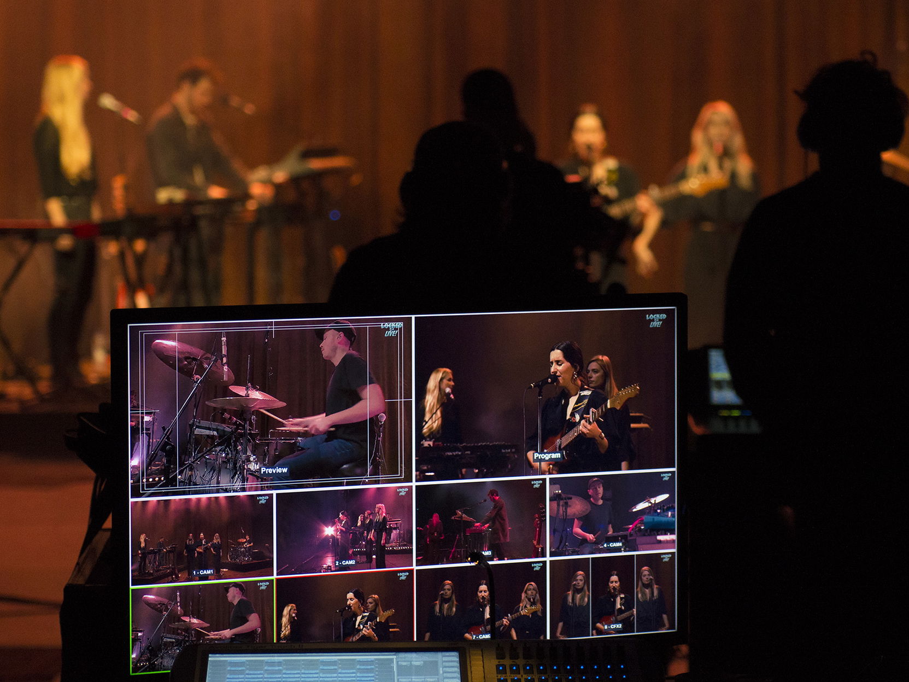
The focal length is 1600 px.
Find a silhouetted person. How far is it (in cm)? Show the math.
Pixel: (860, 374)
Opposite edges: (834, 63), (889, 651)
Size in pixels = √((889 − 834)² + (651 − 63)²) = 591 px
Real size ≈ 112.0 cm
Distance from the camera = focal length × real size ÷ size in pixels = 1600 × 112.0 ÷ 591 = 303.2 cm
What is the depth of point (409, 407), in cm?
245.5
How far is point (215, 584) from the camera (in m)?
2.41
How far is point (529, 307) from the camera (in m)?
2.49
